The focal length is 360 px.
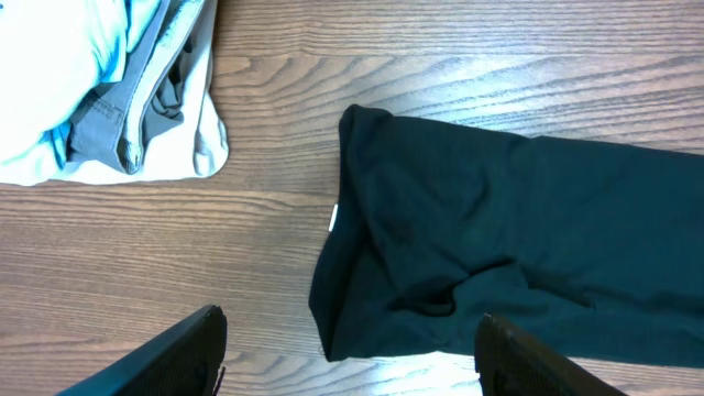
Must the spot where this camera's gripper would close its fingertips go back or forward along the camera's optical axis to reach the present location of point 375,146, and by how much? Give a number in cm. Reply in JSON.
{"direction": "forward", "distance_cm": 21.3}

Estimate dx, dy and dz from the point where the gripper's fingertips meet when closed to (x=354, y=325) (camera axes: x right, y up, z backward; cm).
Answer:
(0.2, -7.8, -22.1)

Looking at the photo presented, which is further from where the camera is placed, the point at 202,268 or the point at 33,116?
the point at 202,268

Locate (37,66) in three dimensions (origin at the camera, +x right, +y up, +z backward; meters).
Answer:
(-0.225, 0.094, -0.253)

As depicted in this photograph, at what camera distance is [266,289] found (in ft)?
1.134

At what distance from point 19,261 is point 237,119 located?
0.284m

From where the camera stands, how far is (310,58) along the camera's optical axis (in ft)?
1.046

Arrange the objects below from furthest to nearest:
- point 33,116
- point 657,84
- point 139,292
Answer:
1. point 139,292
2. point 657,84
3. point 33,116

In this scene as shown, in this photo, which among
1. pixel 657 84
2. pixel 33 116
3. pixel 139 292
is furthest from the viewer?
pixel 139 292

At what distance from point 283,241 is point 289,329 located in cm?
8.7

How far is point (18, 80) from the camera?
256 mm

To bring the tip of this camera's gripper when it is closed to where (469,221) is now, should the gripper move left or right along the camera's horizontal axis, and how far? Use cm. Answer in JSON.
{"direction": "right", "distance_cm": 9.8}

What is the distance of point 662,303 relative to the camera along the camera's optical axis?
0.944 feet

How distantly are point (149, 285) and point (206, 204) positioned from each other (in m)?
0.106

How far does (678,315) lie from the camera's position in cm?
28.7

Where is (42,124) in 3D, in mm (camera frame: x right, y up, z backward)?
(-229, 54, -260)

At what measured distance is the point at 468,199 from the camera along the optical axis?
0.301 meters

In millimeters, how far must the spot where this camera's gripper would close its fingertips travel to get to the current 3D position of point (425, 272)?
223

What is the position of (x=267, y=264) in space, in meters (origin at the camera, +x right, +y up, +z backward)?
(-0.082, -0.063, -0.343)

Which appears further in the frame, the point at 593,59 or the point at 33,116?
the point at 593,59

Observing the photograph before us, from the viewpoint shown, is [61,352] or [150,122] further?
[61,352]

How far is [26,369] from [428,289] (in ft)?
1.439

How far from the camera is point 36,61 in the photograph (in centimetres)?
25.3

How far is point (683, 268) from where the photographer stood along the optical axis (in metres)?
0.284

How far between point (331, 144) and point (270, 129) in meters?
0.059

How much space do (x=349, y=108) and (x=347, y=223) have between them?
0.335 ft

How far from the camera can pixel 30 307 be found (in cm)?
37.7
